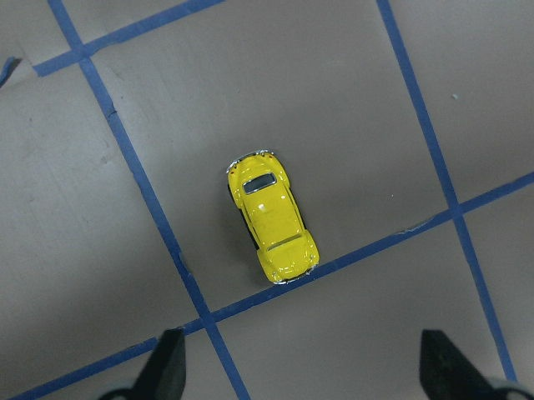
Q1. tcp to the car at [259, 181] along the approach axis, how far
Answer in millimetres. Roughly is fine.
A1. Around 144 mm.

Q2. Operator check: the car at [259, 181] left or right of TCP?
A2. Left.

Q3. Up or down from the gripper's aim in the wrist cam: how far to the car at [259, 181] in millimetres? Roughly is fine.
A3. Up 57 mm.

